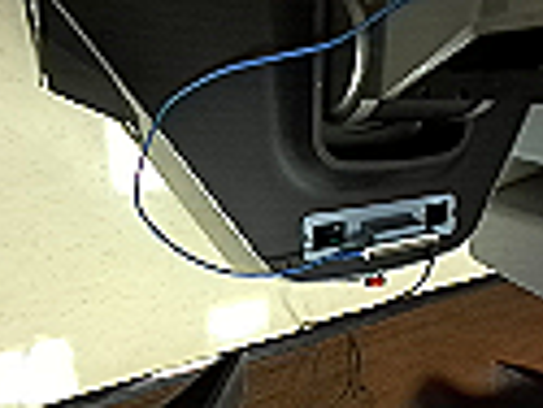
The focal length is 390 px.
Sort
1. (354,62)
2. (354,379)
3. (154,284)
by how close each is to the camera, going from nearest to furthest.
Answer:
(354,62)
(154,284)
(354,379)

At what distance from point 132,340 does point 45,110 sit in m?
0.435

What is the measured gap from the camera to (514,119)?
0.527 meters

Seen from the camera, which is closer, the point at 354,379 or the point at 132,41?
the point at 132,41

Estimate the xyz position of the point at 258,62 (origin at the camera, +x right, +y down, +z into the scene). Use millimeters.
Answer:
(-11, -126, 353)

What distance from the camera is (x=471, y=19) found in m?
0.250

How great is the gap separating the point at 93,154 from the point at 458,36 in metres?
0.581

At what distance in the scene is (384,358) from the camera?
3.362 feet

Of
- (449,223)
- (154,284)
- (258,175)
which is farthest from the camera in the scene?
(154,284)

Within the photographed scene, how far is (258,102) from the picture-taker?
0.383m

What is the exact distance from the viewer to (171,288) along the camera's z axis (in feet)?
2.518

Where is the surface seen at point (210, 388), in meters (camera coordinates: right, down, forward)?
(-0.017, 0.051, 0.111)

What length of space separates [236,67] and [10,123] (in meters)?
0.439

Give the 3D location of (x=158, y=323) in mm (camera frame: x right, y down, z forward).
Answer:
(-215, 230, 778)

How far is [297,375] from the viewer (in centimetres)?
92.8

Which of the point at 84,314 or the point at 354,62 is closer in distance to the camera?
the point at 354,62

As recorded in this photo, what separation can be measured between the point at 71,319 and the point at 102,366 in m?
0.115

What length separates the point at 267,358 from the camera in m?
0.898

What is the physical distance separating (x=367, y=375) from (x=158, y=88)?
3.040 feet

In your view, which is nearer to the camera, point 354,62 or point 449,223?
point 354,62

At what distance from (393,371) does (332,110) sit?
90.9 cm

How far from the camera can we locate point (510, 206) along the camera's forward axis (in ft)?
2.996

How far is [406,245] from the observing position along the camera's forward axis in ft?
1.490
